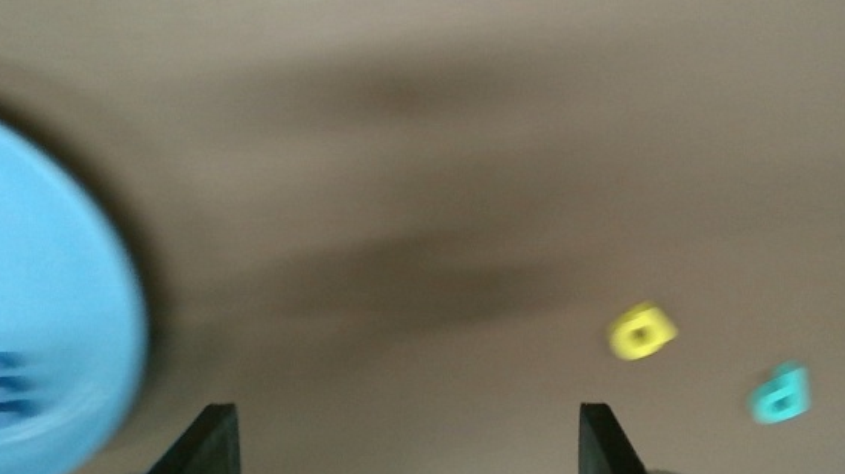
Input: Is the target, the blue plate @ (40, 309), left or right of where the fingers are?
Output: left
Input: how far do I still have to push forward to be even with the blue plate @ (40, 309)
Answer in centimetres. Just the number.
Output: 9.1
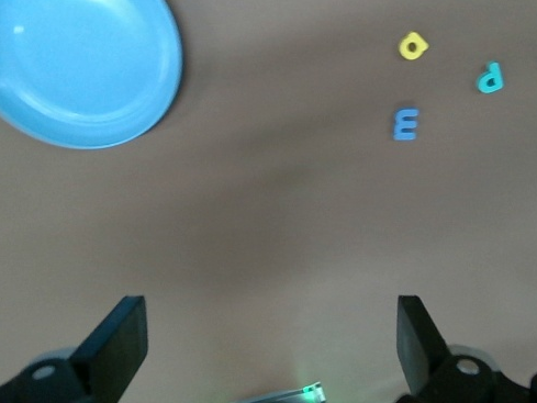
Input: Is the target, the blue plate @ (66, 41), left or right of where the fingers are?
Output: left
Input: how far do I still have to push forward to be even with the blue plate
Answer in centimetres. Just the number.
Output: 25.6
